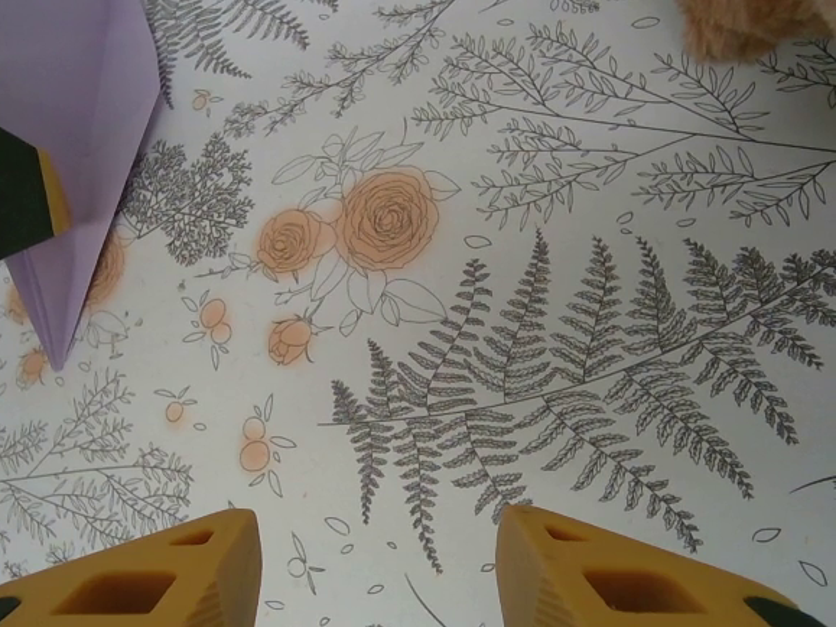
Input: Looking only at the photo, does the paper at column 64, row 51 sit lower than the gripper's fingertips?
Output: No.
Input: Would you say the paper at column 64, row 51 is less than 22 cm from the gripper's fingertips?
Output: No.
